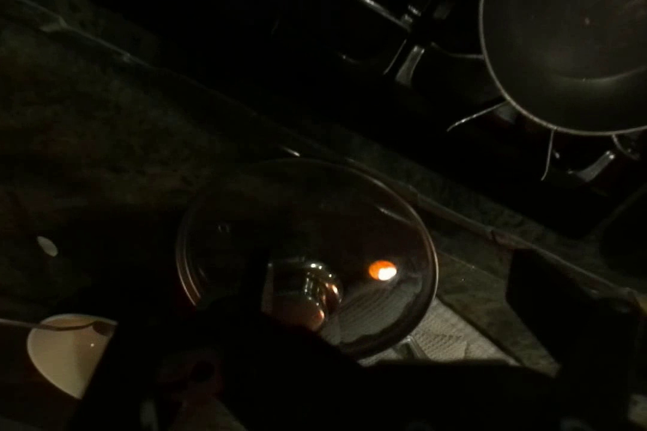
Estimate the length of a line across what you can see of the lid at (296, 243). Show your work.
True span ~ 18.7 cm
Opposite edges: (189, 209), (435, 288)
Apparent span = sqrt((435 - 189)**2 + (288 - 209)**2) = 258 px
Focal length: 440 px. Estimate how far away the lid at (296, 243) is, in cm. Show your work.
Distance from the camera = focal length * true span / apparent span = 440 * 18.7 / 258 = 31.9 cm
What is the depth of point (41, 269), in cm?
37.1
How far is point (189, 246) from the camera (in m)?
0.33
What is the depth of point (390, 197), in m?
0.29
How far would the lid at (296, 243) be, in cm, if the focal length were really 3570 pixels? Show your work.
Distance from the camera = focal length * true span / apparent span = 3570 * 18.7 / 258 = 258.8 cm
